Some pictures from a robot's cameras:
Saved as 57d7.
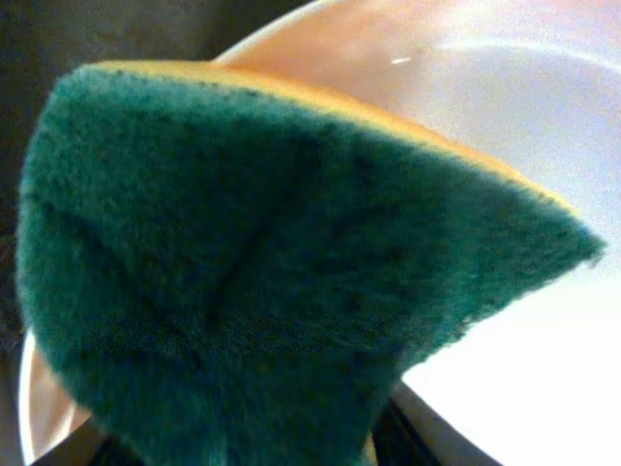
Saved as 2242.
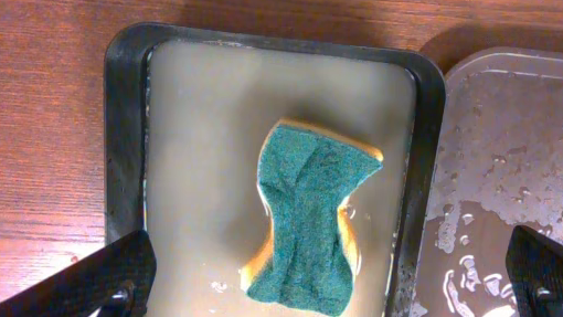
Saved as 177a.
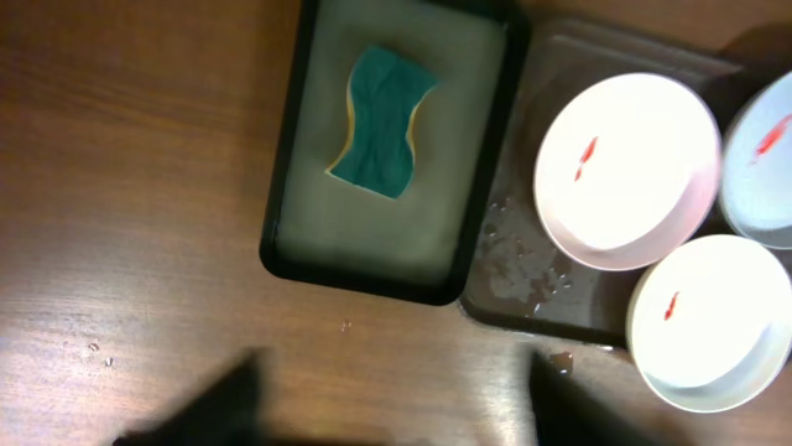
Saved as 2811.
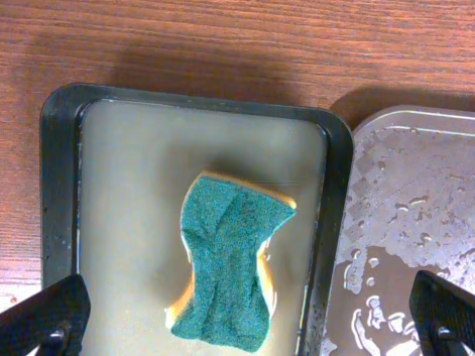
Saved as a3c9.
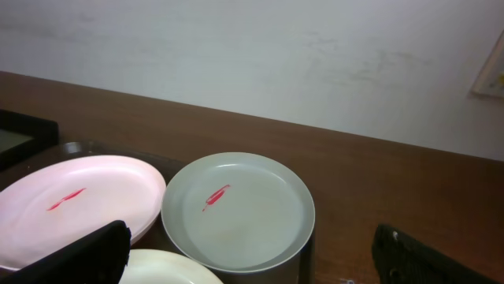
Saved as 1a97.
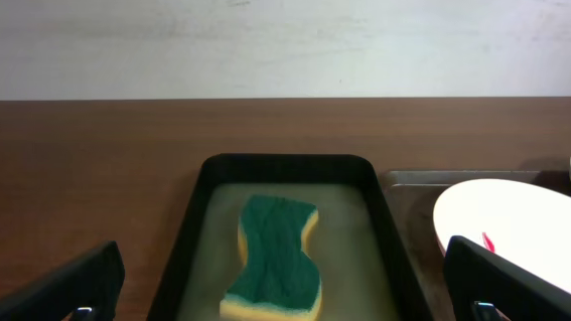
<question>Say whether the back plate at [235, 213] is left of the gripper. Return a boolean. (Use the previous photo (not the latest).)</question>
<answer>true</answer>
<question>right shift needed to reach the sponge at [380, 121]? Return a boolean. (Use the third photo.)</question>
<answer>false</answer>
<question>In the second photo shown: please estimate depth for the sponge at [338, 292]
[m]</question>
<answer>It's about 0.225 m away.</answer>
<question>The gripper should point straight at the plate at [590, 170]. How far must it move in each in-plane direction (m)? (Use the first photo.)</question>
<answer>Shift it 0.077 m to the right and 0.042 m up.</answer>
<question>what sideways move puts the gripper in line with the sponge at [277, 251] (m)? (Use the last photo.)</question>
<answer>0.006 m to the left or so.</answer>
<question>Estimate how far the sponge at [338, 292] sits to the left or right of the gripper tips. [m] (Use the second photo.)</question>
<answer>Roughly 0.004 m to the right for the sponge at [338, 292].</answer>
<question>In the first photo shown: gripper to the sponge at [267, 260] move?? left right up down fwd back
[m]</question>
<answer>0.001 m to the right, 0.035 m up and 0.006 m back in the gripper frame.</answer>
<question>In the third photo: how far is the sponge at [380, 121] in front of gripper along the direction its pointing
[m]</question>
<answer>0.273 m from the fingertips.</answer>
